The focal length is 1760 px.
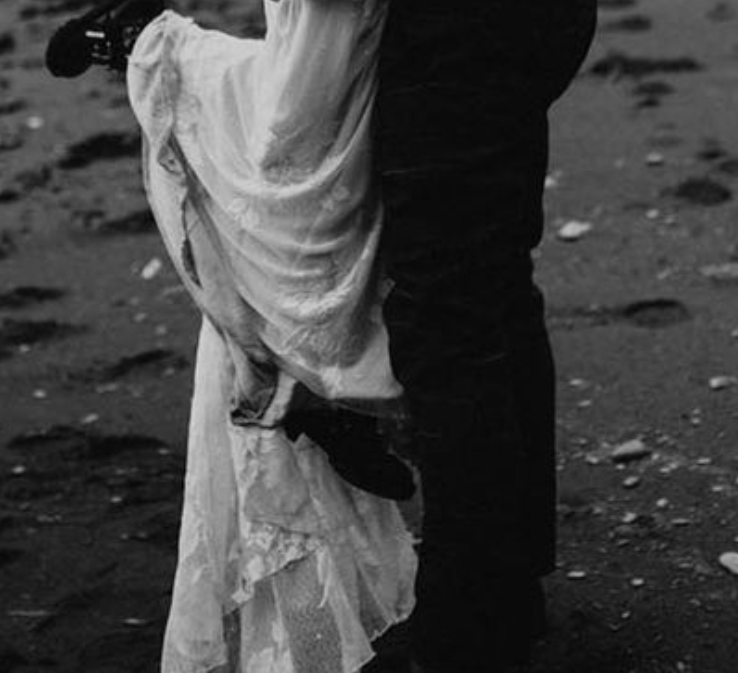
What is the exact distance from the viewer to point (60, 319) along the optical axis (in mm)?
4279

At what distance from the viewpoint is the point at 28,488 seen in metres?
3.47

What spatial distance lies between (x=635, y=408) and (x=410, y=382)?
1.31 m

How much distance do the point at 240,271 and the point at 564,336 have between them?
1591mm

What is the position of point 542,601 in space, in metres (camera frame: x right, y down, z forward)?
(0.26, 0.39, 2.65)

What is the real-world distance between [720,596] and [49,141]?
3265mm

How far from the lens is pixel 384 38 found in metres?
2.24

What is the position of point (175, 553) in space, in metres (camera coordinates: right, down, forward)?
(-0.34, 0.38, 3.17)

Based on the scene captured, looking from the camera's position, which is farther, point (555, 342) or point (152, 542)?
point (555, 342)

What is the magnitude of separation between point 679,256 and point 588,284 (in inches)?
10.1

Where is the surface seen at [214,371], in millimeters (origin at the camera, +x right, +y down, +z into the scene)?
(-219, 49, 2514)

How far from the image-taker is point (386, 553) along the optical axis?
2595 mm

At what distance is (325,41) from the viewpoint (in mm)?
2225

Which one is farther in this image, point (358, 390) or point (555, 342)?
point (555, 342)

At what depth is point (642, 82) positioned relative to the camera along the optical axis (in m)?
5.47

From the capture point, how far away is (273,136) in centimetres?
231

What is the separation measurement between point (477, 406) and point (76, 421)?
62.7 inches

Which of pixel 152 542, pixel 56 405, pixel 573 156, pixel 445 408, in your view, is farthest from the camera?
pixel 573 156

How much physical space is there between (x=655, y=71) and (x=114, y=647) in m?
3.27

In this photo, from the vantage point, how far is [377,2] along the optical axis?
2220mm

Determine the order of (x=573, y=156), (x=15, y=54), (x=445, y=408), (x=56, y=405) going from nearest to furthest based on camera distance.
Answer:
(x=445, y=408)
(x=56, y=405)
(x=573, y=156)
(x=15, y=54)

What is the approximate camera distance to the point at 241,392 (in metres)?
2.46
